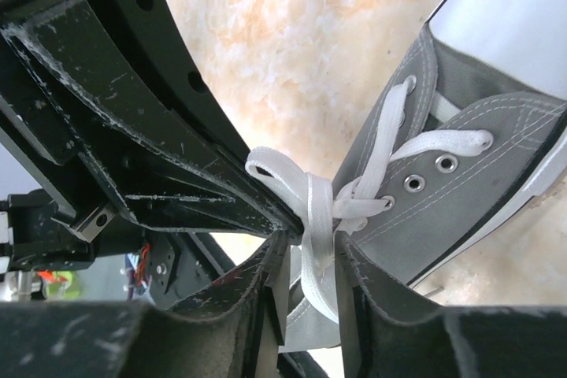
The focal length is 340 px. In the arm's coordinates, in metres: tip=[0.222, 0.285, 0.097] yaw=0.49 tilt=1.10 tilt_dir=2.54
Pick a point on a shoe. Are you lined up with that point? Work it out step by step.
Shoe: pixel (482, 120)
Where the gripper would land if it went straight down: (404, 228)
Error right in the image ≈ 0.061 m
Error up in the image ≈ 0.049 m
Image right, in the arm's axes = (cos(yaw), sin(yaw)) = (cos(0.49), sin(0.49)) = (0.882, 0.471)
Image up, in the arm's axes = (-sin(yaw), cos(yaw)) = (-0.471, 0.882)
Move = error right × image right + error up × image up = 0.061 × (0.882, 0.471) + 0.049 × (-0.471, 0.882) = (0.031, 0.072) m
New position = tip + move = (0.222, 0.285) + (0.031, 0.072) = (0.253, 0.357) m
Distance to move = √(0.031² + 0.072²) = 0.078 m
Lined up (within 0.02 m)? 0.078 ≥ 0.02, so no
